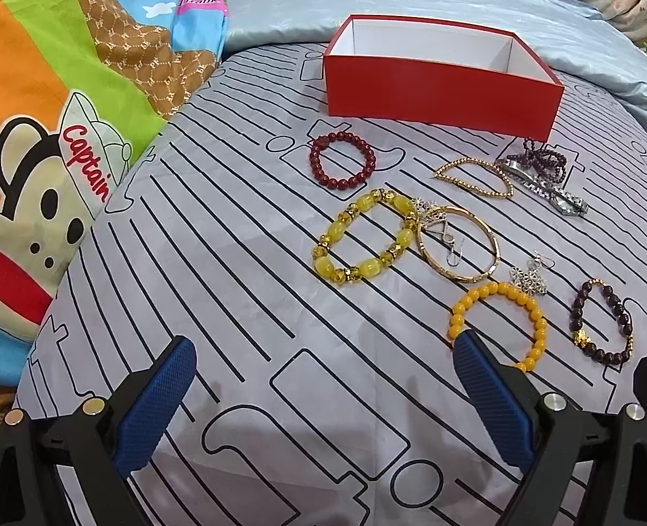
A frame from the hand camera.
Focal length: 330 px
Of the spot at pixel 563,180 and the spot at pixel 138,404, the more distant from the viewpoint is the spot at pixel 563,180.
Straight-line distance, the spot at pixel 563,180 to the spot at pixel 138,404: 32.8 cm.
Looking through the camera, the spot at pixel 345,51 is about 33.9 cm away.
The spot at pixel 499,304 sits deeper in the scene than the spot at pixel 156,475, by 4.5 cm.
The depth of the spot at pixel 466,79 is 23.4 cm.
Relative to the camera, the spot at pixel 384,179 sits at a depth of 24.7 cm.
